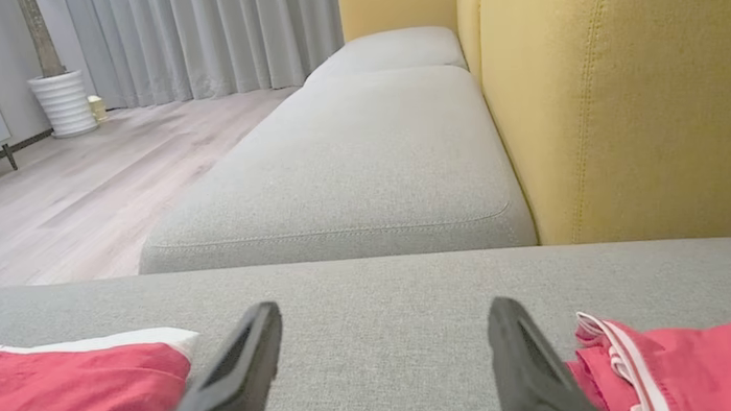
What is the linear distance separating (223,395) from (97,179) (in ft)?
8.47

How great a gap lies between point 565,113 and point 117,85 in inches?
165.49

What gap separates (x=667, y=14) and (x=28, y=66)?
3.83 meters

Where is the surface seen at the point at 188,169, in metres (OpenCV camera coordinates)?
(-0.778, -0.154, 2.321)

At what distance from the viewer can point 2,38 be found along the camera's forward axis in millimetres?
3217

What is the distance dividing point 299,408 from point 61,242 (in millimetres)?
1708

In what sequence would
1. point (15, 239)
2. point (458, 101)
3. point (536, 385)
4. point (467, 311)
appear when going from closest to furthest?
point (536, 385), point (467, 311), point (458, 101), point (15, 239)

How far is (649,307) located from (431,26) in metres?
2.56

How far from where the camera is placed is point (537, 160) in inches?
27.02

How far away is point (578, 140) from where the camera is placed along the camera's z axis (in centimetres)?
57.0

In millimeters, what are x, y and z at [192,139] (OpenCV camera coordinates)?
(-930, -351, 2862)

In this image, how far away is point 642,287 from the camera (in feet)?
1.29

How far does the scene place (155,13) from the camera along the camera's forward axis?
3.89m

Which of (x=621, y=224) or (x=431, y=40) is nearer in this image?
(x=621, y=224)

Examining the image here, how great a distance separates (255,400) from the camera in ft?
0.28

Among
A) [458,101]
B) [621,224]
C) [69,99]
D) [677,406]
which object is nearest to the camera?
[677,406]

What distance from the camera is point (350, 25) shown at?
2920 millimetres

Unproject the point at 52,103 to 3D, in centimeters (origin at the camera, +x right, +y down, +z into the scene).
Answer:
(-196.7, -63.4, 335.9)

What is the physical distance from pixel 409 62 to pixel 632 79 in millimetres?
1325

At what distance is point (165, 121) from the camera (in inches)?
135.58

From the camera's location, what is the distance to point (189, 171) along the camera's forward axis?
229.0cm

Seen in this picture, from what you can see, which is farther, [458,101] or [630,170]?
[458,101]

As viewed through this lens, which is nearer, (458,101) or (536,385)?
(536,385)
